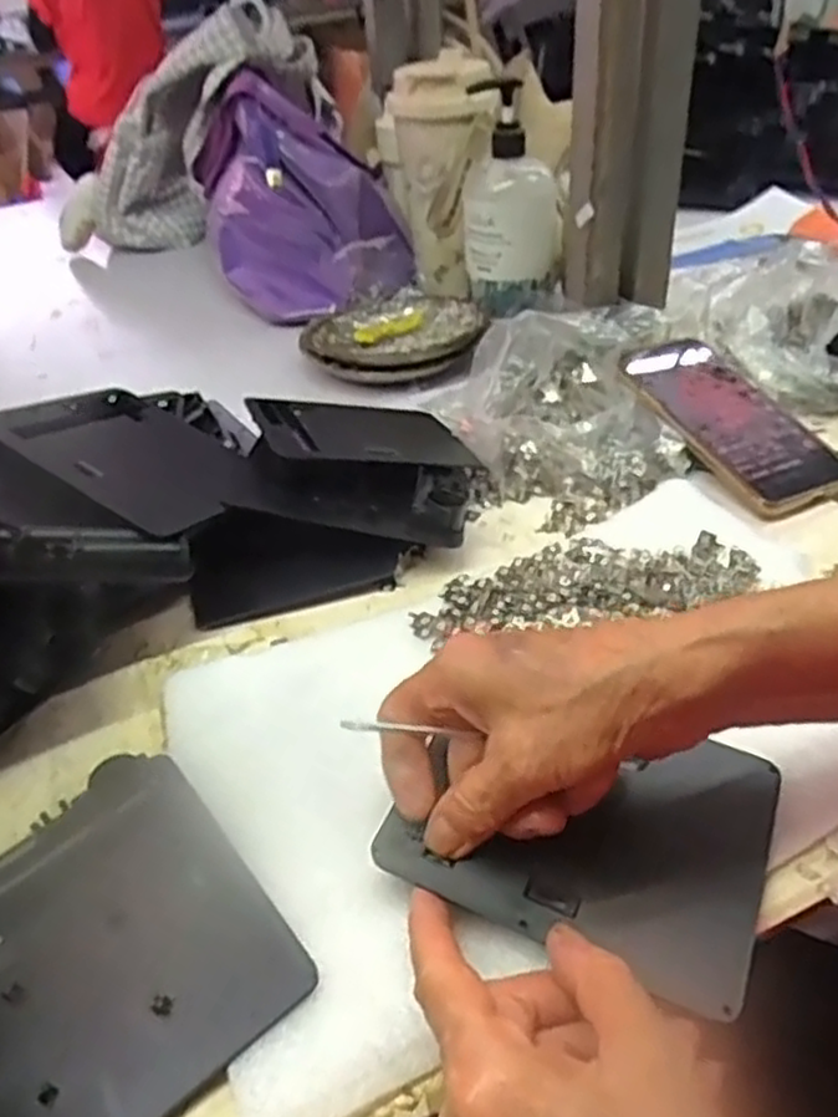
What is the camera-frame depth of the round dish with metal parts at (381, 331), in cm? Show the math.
Edges: (320, 364), (483, 311)
Physical span parallel to the image plane ≈ 13.8 cm
Span in pixels = sqrt((483 - 320)^2 + (364 - 311)^2) = 171 px
Focal length ≈ 850 px
Distance from the camera = focal length * physical span / span in pixels = 850 * 13.8 / 171 = 68.6 cm
